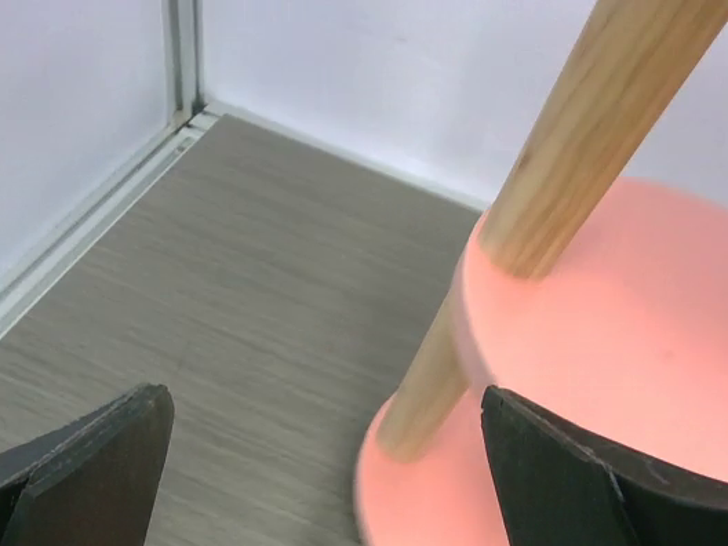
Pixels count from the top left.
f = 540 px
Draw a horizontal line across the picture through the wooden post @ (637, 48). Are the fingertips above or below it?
In the picture, the fingertips are below the wooden post @ (637, 48).

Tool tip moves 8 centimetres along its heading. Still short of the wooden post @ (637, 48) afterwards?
no

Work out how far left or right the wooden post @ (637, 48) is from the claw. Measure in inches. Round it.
Maybe 3 inches to the right.

